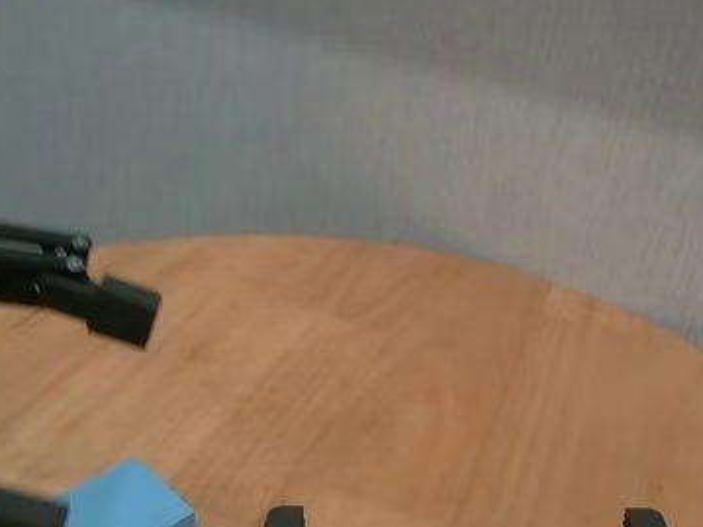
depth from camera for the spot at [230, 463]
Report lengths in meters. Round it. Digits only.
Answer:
0.35
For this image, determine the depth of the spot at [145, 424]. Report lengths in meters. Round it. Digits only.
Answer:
0.37
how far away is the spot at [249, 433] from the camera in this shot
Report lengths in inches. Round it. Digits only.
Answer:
15
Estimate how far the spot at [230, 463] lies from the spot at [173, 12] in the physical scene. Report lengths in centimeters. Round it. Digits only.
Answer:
42
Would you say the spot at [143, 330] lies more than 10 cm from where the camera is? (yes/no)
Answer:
Yes.
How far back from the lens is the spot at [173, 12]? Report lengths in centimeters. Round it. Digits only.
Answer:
65
